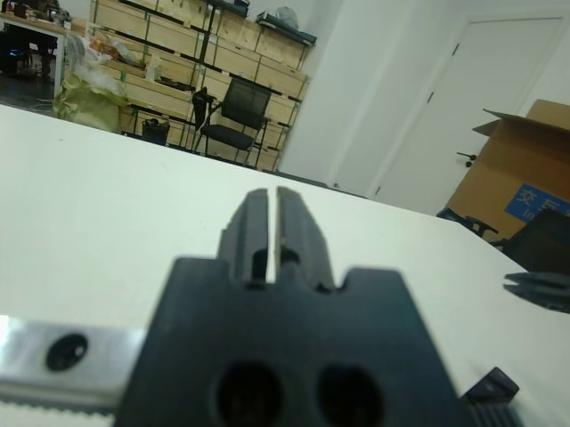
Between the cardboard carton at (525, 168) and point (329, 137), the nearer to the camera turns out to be the cardboard carton at (525, 168).
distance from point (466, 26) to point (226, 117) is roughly 2.49 metres
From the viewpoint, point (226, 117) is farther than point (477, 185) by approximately 0.70 metres.
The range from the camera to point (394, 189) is 2.96 metres.
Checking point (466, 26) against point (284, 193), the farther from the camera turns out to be point (466, 26).
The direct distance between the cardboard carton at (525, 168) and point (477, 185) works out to 0.32 metres.
